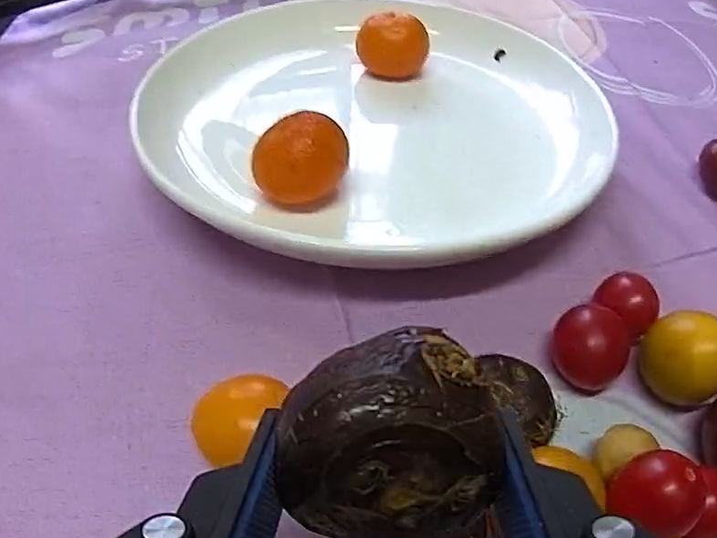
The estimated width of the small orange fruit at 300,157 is 4.3 centimetres.
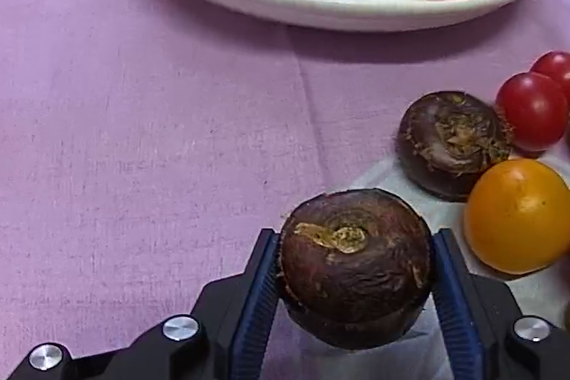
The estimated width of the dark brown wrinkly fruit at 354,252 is 3.6 centimetres.
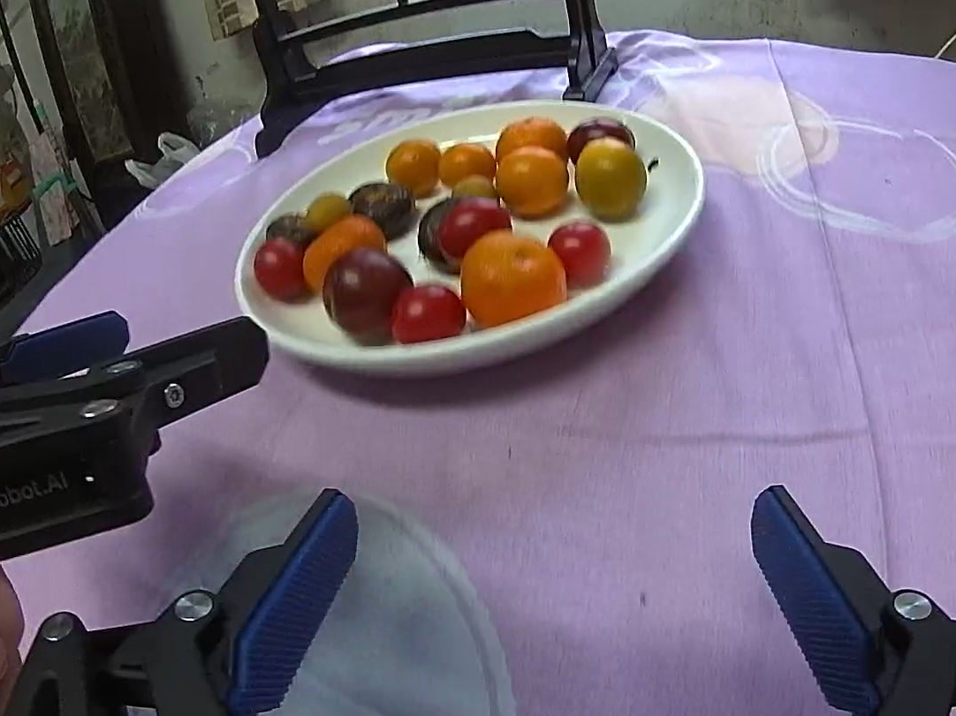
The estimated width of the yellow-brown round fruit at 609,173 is 3.7 centimetres.
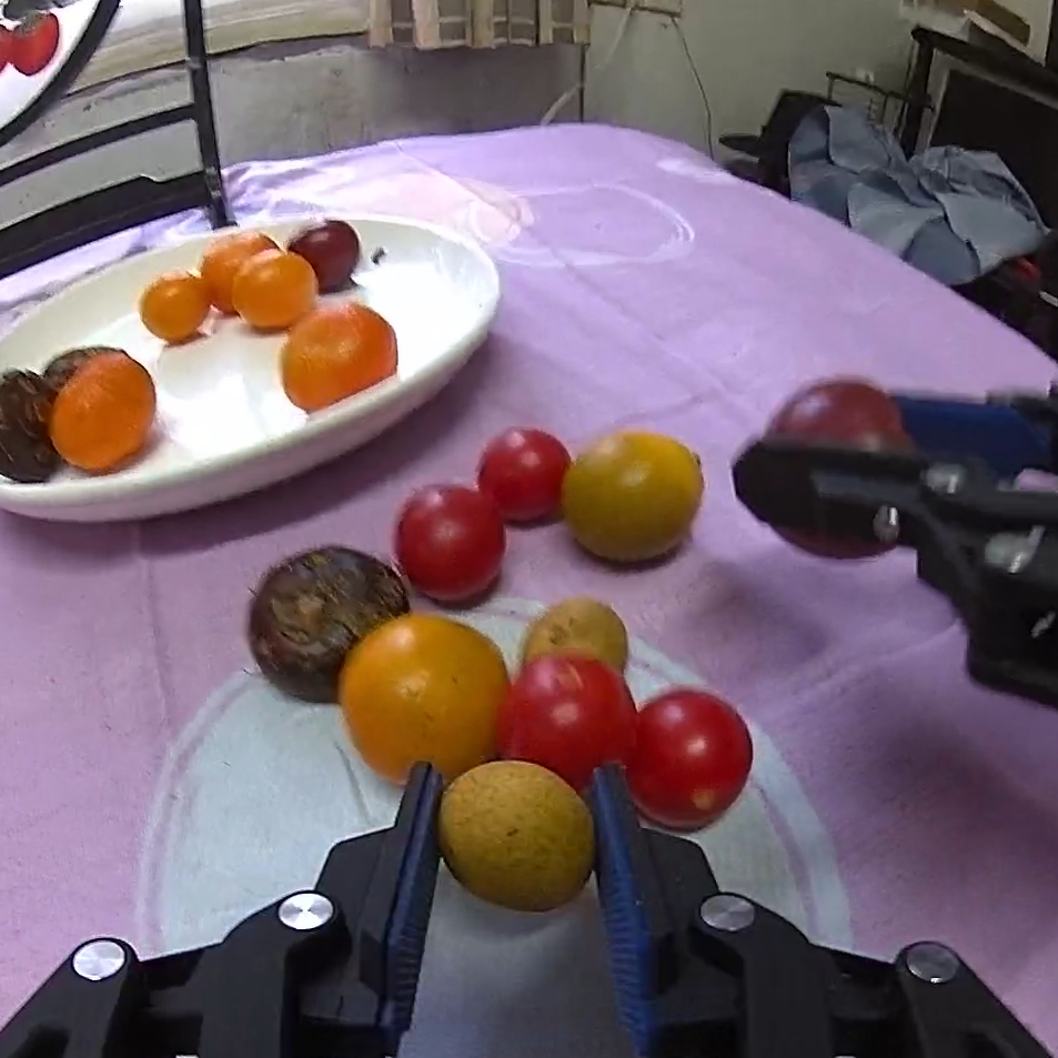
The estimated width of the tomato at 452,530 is 2.9 centimetres.
